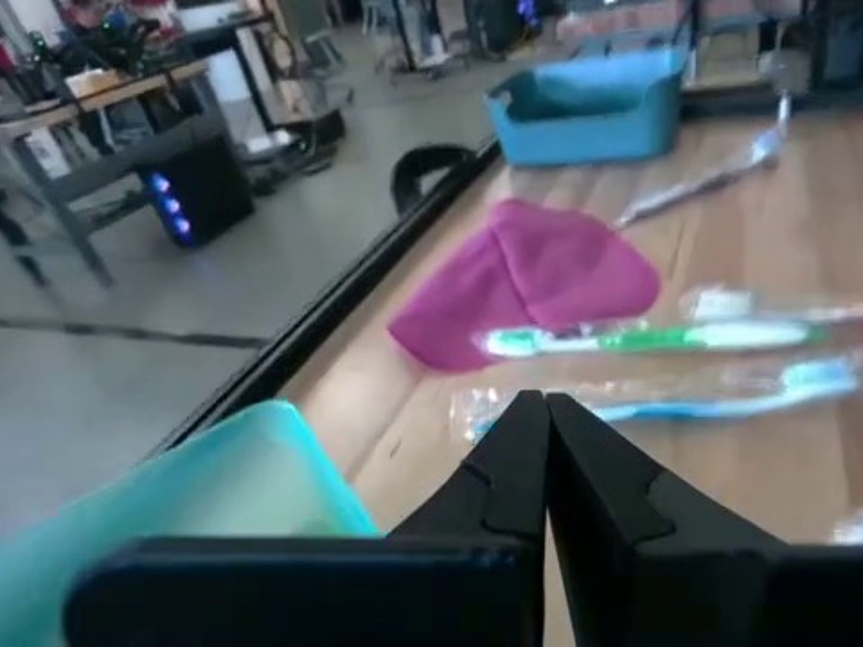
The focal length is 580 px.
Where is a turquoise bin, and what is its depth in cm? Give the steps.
Position in the image: (567, 124)
Edge pixels: (494, 121), (678, 100)
Size in pixels = √((678 − 494)² + (121 − 100)²) = 185 px
Real size ≈ 18.7 cm
Depth = focal length × real size ÷ size in pixels = 580 × 18.7 ÷ 185 = 58.6 cm
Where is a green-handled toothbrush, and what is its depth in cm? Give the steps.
Position in the image: (723, 335)
Edge pixels: (484, 343), (824, 333)
Size in pixels = √((824 − 484)² + (343 − 333)²) = 340 px
Real size ≈ 19.1 cm
Depth = focal length × real size ÷ size in pixels = 580 × 19.1 ÷ 340 = 32.6 cm
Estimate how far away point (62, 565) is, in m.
0.224
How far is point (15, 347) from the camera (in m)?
2.836
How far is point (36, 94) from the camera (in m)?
3.059
